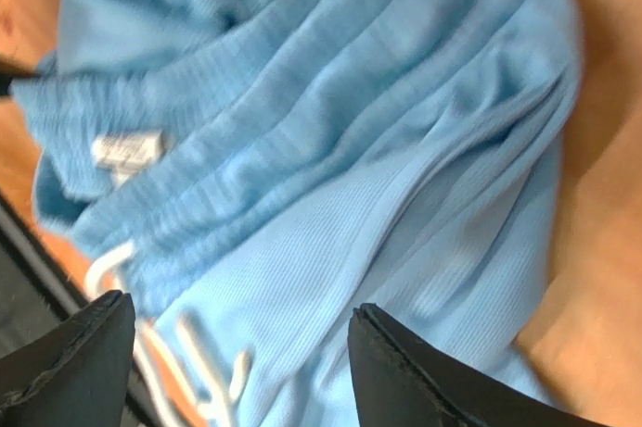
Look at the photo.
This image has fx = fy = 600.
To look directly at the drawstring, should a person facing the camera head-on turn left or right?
right
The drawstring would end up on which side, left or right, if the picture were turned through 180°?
right
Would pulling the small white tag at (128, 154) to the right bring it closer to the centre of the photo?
yes
